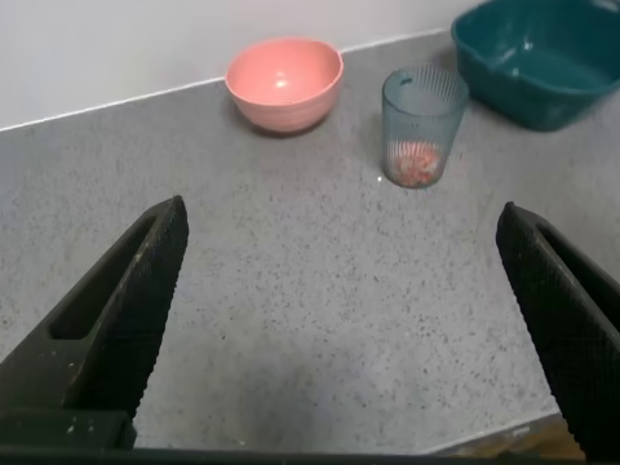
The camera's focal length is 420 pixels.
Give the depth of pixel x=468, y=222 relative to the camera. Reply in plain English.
Approximately 0.446 meters.
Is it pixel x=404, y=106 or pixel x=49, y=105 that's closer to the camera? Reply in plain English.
Pixel x=404, y=106 is nearer.
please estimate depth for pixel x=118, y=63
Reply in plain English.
Roughly 0.588 meters from the viewpoint.
